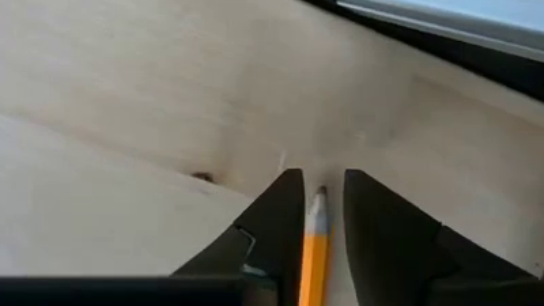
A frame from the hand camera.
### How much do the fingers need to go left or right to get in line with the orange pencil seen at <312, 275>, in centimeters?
0.4 centimeters left

